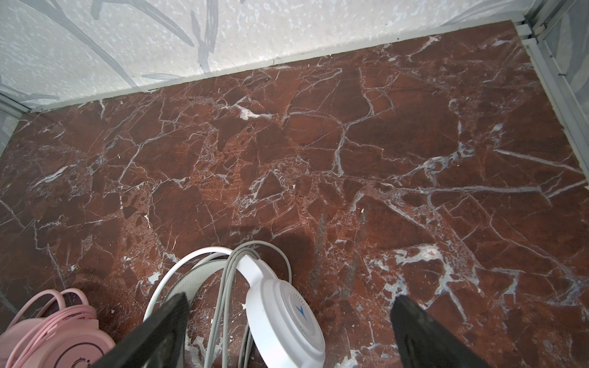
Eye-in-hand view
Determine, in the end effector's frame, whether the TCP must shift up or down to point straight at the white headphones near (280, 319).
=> down
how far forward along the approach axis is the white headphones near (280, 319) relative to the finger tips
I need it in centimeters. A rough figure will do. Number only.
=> 5
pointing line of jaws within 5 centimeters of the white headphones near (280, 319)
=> No
